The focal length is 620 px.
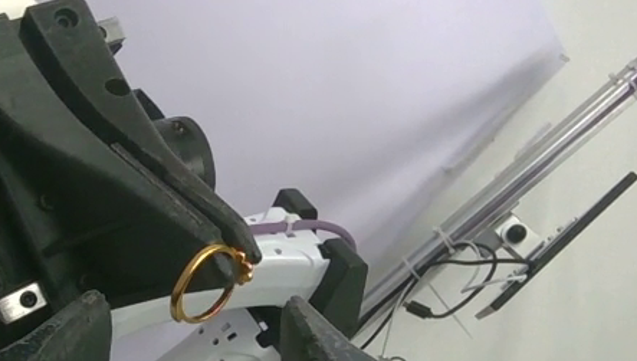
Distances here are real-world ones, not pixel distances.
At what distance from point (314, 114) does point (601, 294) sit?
2.399ft

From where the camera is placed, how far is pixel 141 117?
7.53 inches

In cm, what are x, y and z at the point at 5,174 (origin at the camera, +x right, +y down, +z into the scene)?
(-10.2, -0.2, 18.9)

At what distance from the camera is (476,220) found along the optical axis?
851 mm

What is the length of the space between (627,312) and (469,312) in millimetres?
347

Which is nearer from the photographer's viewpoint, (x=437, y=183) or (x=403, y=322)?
(x=437, y=183)

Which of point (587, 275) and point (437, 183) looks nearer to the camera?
point (437, 183)

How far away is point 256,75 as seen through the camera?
0.750m

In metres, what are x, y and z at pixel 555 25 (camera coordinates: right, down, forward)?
(0.327, -0.216, 0.952)

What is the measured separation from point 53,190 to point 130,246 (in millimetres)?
36

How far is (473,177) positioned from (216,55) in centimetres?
43.0

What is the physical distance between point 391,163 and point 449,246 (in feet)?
0.441

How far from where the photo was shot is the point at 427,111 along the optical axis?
87.7 centimetres

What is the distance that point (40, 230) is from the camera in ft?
0.625

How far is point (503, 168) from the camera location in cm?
87.1

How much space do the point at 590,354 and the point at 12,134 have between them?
1.284 metres

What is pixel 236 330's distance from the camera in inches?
19.64

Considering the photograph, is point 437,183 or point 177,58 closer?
point 177,58

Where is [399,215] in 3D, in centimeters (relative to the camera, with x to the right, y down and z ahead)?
(10.9, 5.0, 90.4)

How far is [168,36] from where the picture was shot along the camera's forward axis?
2.276 ft

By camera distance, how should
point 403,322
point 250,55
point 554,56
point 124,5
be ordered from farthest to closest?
1. point 403,322
2. point 554,56
3. point 250,55
4. point 124,5

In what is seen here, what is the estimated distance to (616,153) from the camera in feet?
3.677

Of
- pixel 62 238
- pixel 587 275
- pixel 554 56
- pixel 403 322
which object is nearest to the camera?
pixel 62 238
